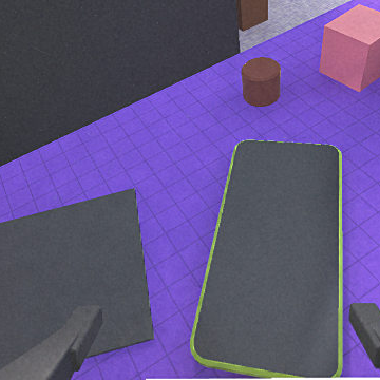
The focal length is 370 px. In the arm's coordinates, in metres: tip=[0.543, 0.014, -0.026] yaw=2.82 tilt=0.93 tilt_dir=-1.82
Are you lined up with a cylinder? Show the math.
Cylinder: pixel (261, 81)
Spot straight below the gripper: (229, 326)
Gap right in the picture ≈ 0.028 m
Gap up in the picture ≈ 0.161 m
Picture right, in the arm's axes = (cos(yaw), sin(yaw)) = (cos(2.82), sin(2.82)) = (-0.949, 0.316)
Picture up, in the arm's axes = (-sin(yaw), cos(yaw)) = (-0.316, -0.949)
Move = gap right × picture right + gap up × picture up = 0.028 × (-0.949, 0.316) + 0.161 × (-0.316, -0.949) = (-0.077, -0.144) m
Target = tip + move = (0.543, 0.014) + (-0.077, -0.144) = (0.466, -0.130) m
Length of the move = √((-0.077)² + (-0.144)²) = 0.163 m
Lined up (within 0.02 m)? 0.163 ≥ 0.02, so no
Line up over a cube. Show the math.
Cube: pixel (360, 46)
Spot straight below the gripper: (229, 326)
Gap right in the picture ≈ 0.096 m
Gap up in the picture ≈ 0.174 m
Picture right, in the arm's axes = (cos(yaw), sin(yaw)) = (cos(2.82), sin(2.82)) = (-0.949, 0.316)
Picture up, in the arm's axes = (-sin(yaw), cos(yaw)) = (-0.316, -0.949)
Move = gap right × picture right + gap up × picture up = 0.096 × (-0.949, 0.316) + 0.174 × (-0.316, -0.949) = (-0.146, -0.135) m
Target = tip + move = (0.543, 0.014) + (-0.146, -0.135) = (0.397, -0.121) m
Length of the move = √((-0.146)² + (-0.135)²) = 0.199 m
Already lined up (within 0.02 m)? 0.199 ≥ 0.02, so no
